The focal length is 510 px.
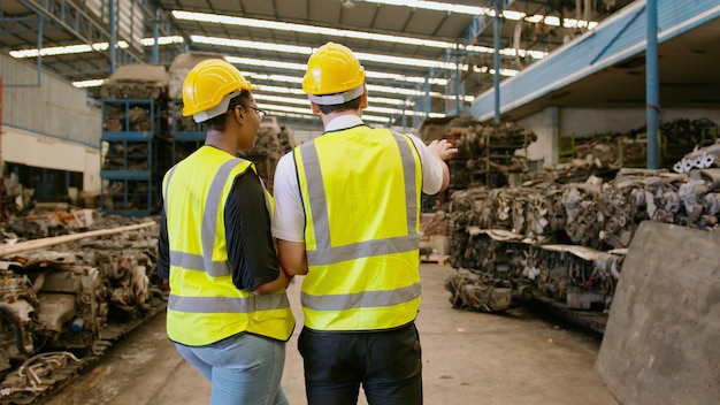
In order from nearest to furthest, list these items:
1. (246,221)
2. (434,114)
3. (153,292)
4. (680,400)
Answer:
1. (246,221)
2. (680,400)
3. (153,292)
4. (434,114)

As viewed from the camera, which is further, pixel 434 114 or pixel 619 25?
pixel 434 114

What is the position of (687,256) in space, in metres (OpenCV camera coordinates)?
(1.95, 0.32, 3.03)

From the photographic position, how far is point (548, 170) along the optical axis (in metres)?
9.45

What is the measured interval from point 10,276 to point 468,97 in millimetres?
24292

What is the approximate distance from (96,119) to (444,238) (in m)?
17.0

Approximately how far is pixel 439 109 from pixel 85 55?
17577 millimetres

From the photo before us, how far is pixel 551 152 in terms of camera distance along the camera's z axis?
14039 millimetres

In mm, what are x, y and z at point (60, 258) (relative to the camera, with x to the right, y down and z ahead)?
(-2172, 404, 3689)

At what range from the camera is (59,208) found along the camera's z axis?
11289mm

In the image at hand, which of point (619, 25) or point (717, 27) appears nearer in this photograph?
point (717, 27)

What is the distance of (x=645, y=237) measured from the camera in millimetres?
3584

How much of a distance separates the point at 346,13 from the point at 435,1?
10.1ft

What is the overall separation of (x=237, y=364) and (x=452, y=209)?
8.27 meters

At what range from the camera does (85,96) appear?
20562 mm

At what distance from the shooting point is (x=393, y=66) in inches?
856

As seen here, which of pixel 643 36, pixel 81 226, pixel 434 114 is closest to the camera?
pixel 81 226

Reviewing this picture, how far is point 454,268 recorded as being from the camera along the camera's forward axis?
9.15 metres

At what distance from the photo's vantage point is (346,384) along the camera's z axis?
1.49 m

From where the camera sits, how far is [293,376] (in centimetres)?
385

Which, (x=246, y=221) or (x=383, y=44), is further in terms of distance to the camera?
(x=383, y=44)

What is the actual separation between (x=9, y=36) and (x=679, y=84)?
19.0 meters

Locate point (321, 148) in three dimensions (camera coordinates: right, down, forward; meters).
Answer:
(-0.11, -0.16, 1.48)
